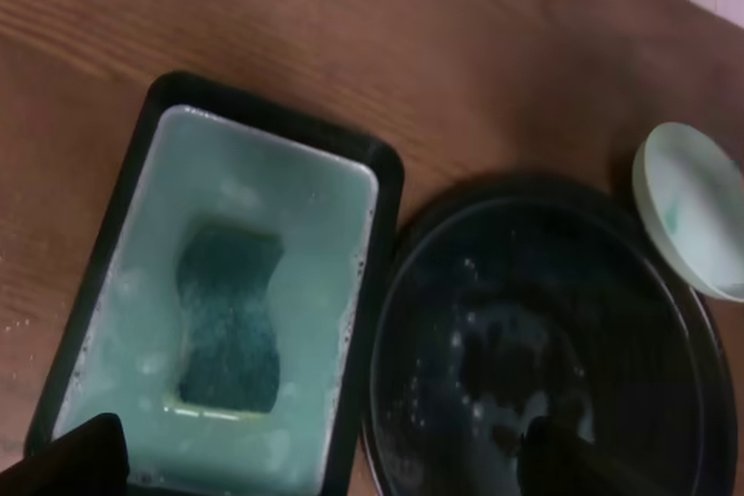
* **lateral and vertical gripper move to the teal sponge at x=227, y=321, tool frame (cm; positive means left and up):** [6.4, -11.1]
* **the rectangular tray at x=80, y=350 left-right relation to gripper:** left
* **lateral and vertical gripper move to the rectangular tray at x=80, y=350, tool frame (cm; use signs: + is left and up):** [15.1, -11.2]
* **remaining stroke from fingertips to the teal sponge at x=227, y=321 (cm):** 21.7
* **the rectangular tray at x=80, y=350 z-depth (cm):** 31.2
